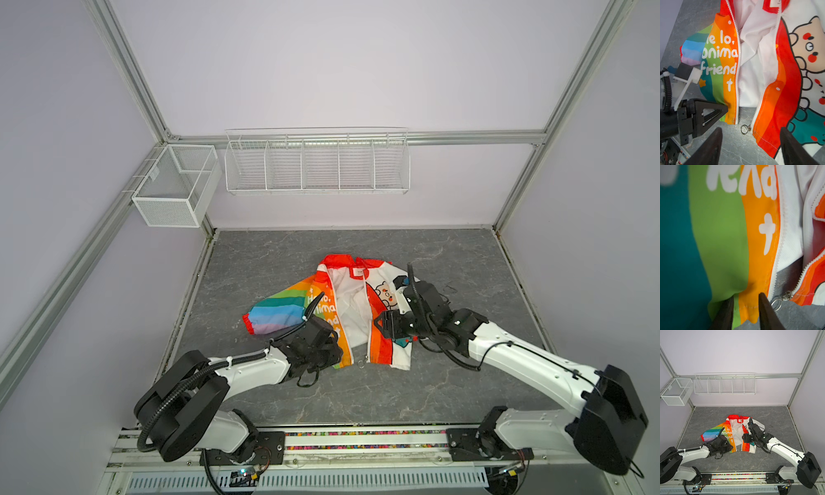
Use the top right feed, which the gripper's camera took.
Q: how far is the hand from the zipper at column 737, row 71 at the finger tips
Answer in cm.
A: 17.3 cm
